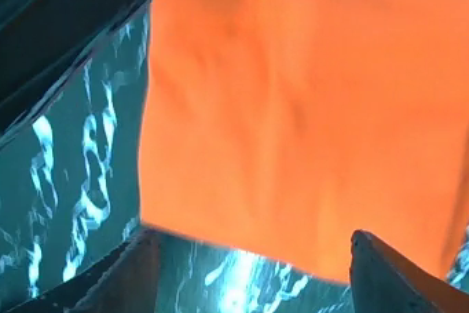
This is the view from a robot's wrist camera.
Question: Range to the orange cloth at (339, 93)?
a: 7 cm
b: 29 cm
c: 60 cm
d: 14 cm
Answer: b

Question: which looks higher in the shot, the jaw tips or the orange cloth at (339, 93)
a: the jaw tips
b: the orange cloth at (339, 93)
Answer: b

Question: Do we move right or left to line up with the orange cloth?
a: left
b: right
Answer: b

